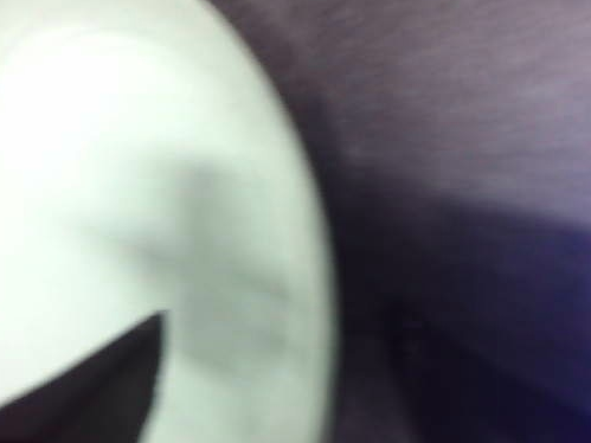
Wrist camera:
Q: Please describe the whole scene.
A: A large, pale object with a curved edge fills the left side of a blurry close-up. The surface beside it is a dull purplish grey, with a dark bluish shadowy area on the right. Dark shapes, probably the gripper's fingers, poke in from the bottom.
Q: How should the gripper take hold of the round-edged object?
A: Gently, by its rim.
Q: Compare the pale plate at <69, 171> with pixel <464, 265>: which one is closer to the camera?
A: Pixel <464, 265>
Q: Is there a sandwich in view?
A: No, there is no sandwich in view.
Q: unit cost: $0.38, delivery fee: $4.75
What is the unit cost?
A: The unit cost is $0.38.
